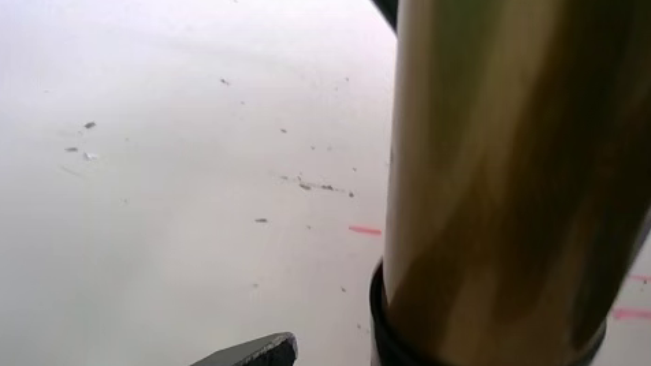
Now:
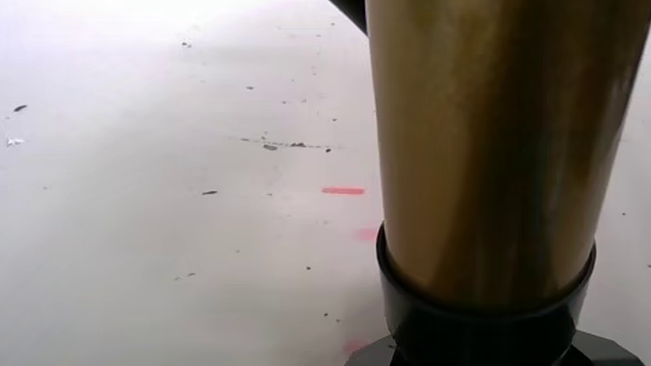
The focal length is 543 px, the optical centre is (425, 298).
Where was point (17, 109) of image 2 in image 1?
[87, 126]
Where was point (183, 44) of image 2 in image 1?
[223, 82]
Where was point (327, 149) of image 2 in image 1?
[350, 194]
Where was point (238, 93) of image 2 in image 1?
[274, 135]
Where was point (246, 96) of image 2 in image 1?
[281, 139]
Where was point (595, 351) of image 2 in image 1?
on the gripper
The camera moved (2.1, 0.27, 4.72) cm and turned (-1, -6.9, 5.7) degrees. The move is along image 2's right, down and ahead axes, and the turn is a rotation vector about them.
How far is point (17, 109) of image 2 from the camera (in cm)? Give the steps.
Same point in image 1: (87, 126)
Lens distortion: too large to triangulate
Depth by eye: about 17.3 cm
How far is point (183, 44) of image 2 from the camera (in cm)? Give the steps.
Same point in image 1: (223, 82)
Lens distortion: small
Without the rotation = (223, 82) rotated by (1, 6.9, -5.7) degrees = (273, 97)
Disparity in x = 273 - 183 = 90 px
Pixels from centre = 273 - 425 = -152 px
Depth = (focal length * move right - pixels from centre * move ahead) / disparity = (543 * 2.1 - (-152) * 4.72) / 90 = (1140.3 - (-717.44)) / 90 = 1857.74 / 90 = 20.6 cm
